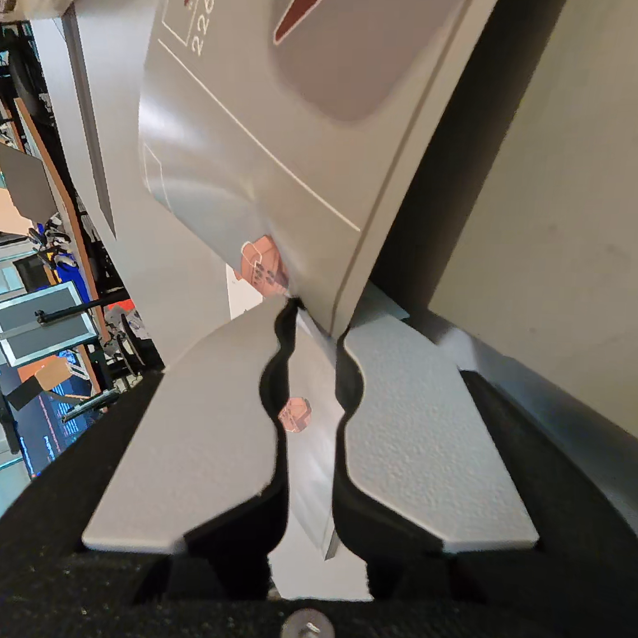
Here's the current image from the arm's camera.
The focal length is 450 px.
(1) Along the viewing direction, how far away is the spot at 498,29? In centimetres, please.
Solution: 8.5 centimetres
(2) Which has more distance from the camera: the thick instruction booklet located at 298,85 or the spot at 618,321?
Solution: the thick instruction booklet located at 298,85
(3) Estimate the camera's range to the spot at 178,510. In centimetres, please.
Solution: 6.7 centimetres
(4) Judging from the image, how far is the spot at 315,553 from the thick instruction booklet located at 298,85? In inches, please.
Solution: 10.1 inches
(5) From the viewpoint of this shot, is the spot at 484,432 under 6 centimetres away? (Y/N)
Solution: N
